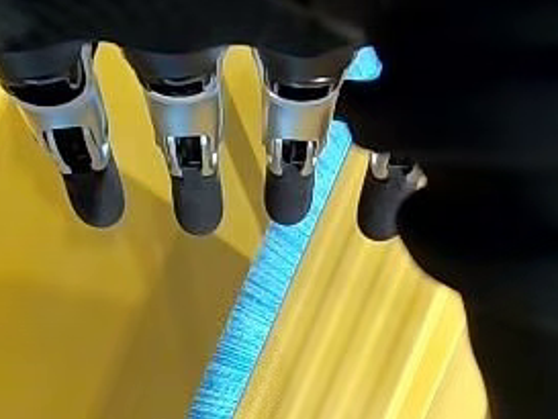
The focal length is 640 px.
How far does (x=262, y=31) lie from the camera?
9.6 centimetres

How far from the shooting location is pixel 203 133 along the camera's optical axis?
170 millimetres

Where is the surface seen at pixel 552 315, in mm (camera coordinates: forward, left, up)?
(57, -24, -9)

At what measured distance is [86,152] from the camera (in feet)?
0.506

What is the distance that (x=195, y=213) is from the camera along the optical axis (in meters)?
0.188

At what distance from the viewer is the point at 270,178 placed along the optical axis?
0.609ft

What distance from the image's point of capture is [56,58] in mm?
114

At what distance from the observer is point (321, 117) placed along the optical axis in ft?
0.523

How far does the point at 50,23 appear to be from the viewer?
9.8 centimetres

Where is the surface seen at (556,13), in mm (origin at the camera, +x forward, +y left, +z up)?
(52, -20, 13)

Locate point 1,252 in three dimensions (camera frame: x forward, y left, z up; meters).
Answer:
(0.483, 0.213, -0.032)

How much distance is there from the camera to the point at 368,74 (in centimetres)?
23.4
